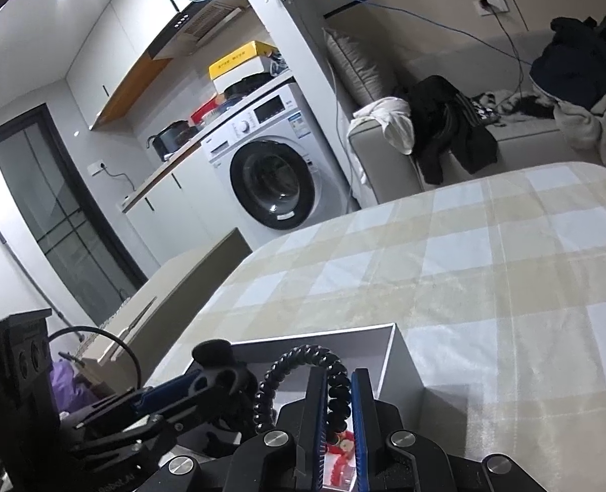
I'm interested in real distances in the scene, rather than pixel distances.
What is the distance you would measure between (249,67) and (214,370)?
4.938 feet

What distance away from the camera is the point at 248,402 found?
0.19 meters

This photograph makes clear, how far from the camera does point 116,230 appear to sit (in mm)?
2123

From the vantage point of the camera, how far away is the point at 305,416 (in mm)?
82

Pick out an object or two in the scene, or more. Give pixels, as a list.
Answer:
- black coil hair tie (303, 375)

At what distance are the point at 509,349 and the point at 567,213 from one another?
0.649 feet

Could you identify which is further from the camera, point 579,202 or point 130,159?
point 130,159

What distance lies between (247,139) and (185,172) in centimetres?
57.9

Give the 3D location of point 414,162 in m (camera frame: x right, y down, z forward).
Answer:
(0.368, -0.295, 0.993)

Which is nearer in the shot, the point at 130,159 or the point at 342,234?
the point at 342,234

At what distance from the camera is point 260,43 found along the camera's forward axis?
1321 millimetres

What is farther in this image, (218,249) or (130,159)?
(130,159)

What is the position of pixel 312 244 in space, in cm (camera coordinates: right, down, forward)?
(1.6, -0.3, 51.5)

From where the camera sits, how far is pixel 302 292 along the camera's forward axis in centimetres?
39.2

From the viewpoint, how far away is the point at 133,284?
219.1 centimetres

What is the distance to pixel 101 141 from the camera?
208.5 cm

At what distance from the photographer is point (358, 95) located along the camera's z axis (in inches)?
49.15

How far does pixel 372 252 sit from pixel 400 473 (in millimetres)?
339
